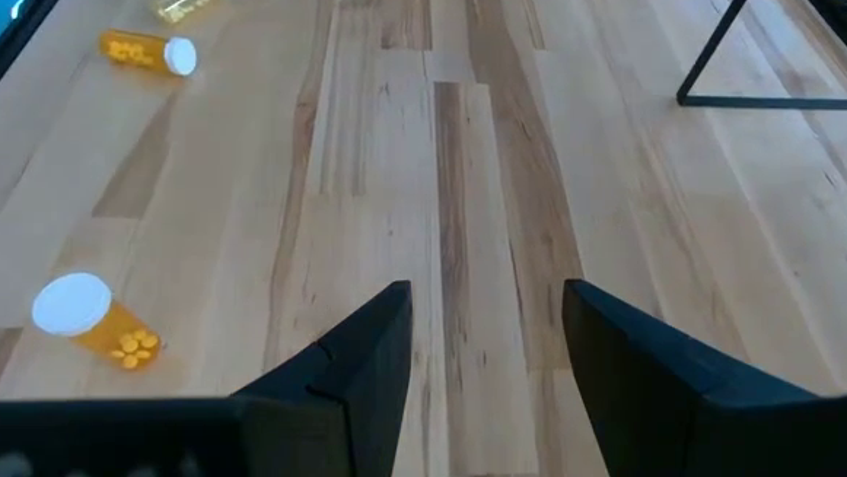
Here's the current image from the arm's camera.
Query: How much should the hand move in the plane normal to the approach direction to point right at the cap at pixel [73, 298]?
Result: 16.6 centimeters left, 4.3 centimeters down
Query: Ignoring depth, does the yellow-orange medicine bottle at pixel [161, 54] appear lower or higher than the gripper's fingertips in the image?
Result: higher
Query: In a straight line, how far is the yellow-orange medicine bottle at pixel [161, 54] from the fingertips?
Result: 35.3 centimeters
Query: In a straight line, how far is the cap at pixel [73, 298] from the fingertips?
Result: 18.7 centimeters
